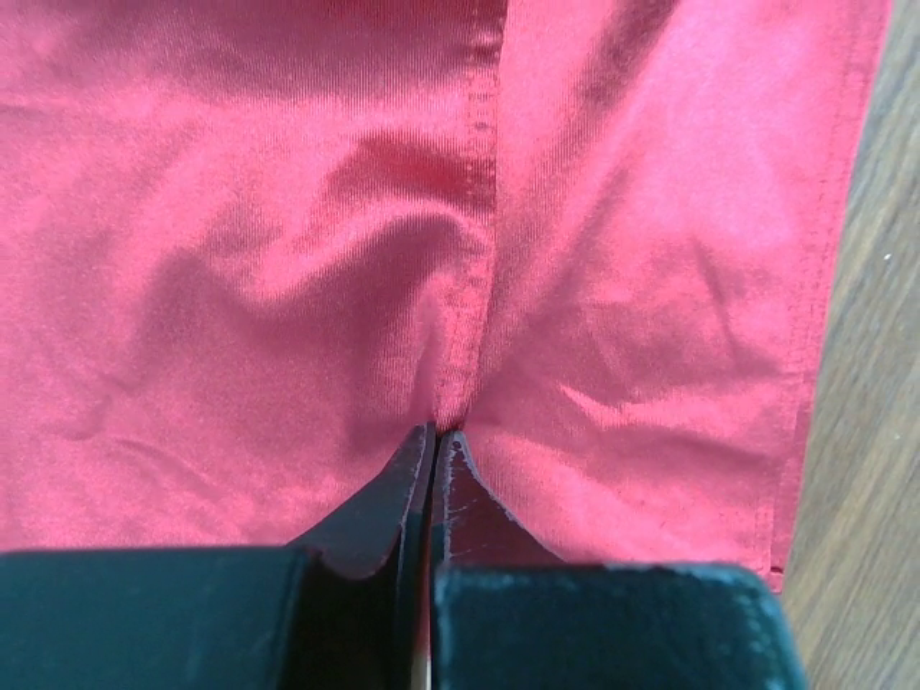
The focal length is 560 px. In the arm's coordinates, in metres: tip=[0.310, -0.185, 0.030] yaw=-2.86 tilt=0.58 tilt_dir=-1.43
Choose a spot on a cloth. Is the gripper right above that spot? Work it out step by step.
Cloth: pixel (314, 229)
Going straight down, the gripper lands at: (436, 426)
Offset right in the image ≈ -0.030 m
Offset up in the image ≈ 0.054 m
Image right, in the arm's axes = (cos(yaw), sin(yaw)) = (cos(-2.86), sin(-2.86)) = (-0.961, -0.278)
Image up, in the arm's axes = (-sin(yaw), cos(yaw)) = (0.278, -0.961)
Move = offset right × image right + offset up × image up = -0.030 × (-0.961, -0.278) + 0.054 × (0.278, -0.961) = (0.044, -0.044) m
Goal = tip + move = (0.310, -0.185) + (0.044, -0.044) = (0.354, -0.229) m
Distance to move = √(0.044² + (-0.044)²) = 0.062 m
Lined up (within 0.02 m)? 0.062 ≥ 0.02, so no
